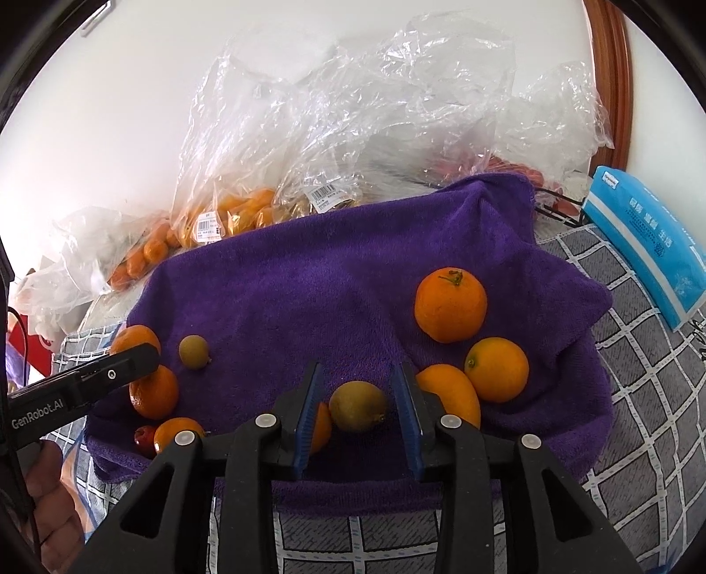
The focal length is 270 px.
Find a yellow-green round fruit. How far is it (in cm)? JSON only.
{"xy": [358, 406], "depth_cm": 11.8}
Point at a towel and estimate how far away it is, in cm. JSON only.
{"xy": [309, 287], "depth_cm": 20.8}
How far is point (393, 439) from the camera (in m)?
0.122
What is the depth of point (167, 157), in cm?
29.9
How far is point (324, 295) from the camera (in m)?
0.199
